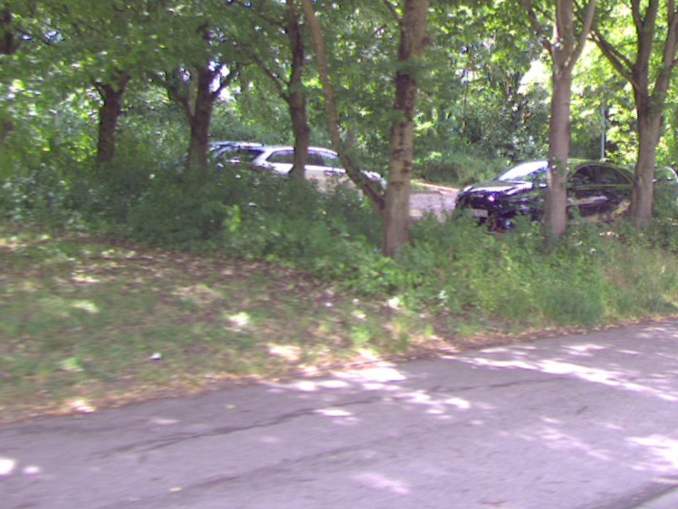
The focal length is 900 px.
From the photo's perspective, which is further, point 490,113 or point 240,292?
point 490,113

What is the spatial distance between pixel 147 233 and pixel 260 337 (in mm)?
4832

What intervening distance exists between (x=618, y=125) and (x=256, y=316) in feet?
56.7

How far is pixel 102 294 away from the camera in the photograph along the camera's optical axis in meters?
7.73

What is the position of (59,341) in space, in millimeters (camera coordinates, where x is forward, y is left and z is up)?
(6351, 1944, -577)

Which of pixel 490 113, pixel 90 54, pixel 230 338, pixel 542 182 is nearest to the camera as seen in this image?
pixel 230 338

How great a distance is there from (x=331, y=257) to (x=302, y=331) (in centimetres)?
191

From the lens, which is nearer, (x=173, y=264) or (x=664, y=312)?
(x=173, y=264)

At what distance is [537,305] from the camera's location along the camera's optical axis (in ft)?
29.7

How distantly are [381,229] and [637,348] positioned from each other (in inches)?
140

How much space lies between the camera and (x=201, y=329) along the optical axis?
23.0 ft

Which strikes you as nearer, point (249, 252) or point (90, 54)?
point (249, 252)

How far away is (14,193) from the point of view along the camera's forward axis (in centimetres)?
1332

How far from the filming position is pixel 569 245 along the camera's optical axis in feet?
36.8

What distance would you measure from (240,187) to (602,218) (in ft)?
17.9

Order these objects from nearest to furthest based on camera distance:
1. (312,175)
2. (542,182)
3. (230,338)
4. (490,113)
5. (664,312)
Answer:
(230,338) < (664,312) < (542,182) < (312,175) < (490,113)

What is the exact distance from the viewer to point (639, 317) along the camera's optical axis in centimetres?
949

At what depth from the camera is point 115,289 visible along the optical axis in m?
8.02

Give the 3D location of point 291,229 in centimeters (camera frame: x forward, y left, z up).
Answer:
(1003, 53, 27)

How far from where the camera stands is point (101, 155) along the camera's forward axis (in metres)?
19.1

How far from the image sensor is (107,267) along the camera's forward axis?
8.97 meters

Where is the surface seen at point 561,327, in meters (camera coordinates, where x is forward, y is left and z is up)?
(8.67, -2.15, -0.67)

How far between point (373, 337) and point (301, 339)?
2.10ft
